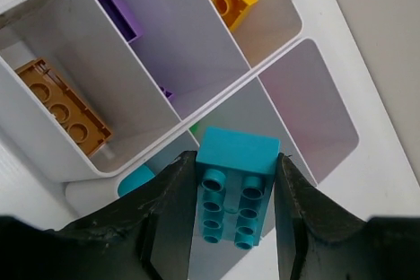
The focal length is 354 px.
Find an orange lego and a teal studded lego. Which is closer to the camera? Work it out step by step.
Orange lego: pixel (64, 106), depth ≈ 21.7 cm
Teal studded lego: pixel (232, 197), depth ≈ 14.7 cm
Comparison: 14.7 < 21.7
Closer to the camera: teal studded lego
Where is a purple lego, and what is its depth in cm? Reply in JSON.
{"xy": [119, 13], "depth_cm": 21.4}
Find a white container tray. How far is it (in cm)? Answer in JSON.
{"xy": [16, 108], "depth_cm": 18.2}
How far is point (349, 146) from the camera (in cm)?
26.8
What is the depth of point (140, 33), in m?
0.222
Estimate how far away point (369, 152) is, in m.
0.589
